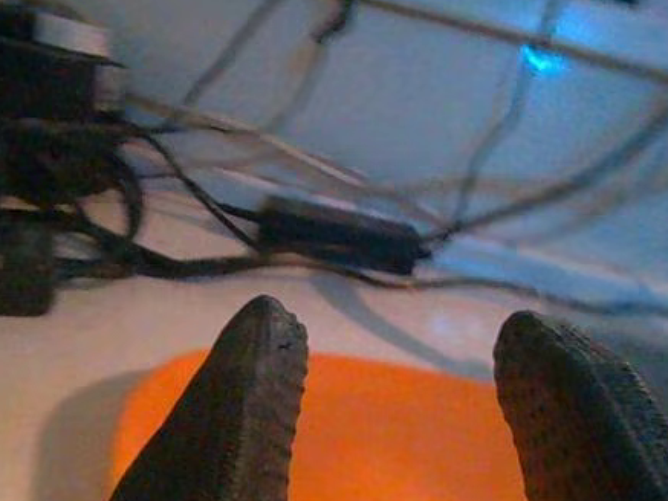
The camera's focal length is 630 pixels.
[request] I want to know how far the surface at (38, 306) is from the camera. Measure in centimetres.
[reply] 31.6cm
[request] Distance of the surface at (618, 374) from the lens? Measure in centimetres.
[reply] 7.3cm
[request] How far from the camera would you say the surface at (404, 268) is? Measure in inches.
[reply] 19.8in
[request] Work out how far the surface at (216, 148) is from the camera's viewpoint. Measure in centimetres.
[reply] 54.0cm
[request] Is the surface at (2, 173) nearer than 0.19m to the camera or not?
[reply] no
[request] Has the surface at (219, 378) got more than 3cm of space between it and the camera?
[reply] yes
